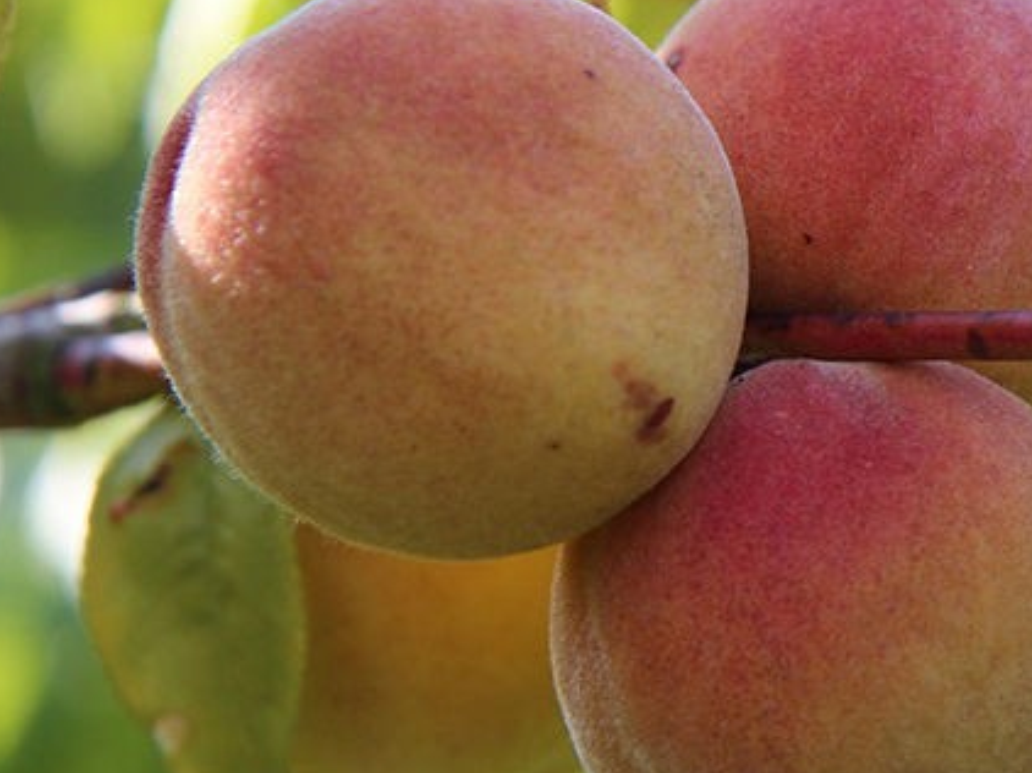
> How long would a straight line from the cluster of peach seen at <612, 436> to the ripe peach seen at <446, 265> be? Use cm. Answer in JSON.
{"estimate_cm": 2.5}
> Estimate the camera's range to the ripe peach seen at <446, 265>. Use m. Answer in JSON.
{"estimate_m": 0.393}
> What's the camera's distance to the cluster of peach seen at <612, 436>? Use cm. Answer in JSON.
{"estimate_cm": 40.0}
